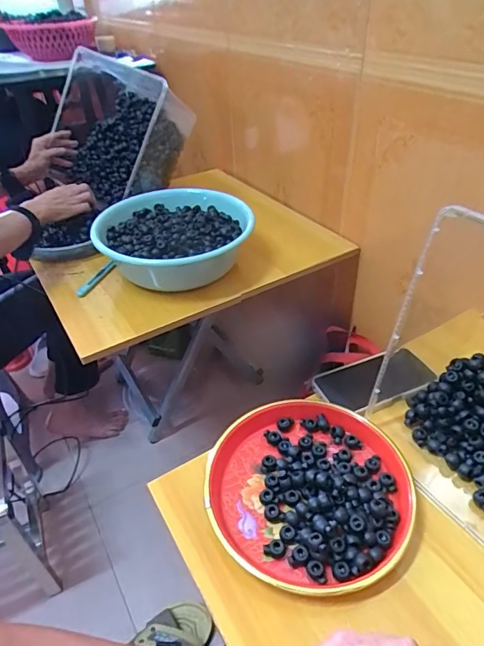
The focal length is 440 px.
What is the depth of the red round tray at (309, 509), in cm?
48.9
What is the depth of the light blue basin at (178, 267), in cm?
84.9
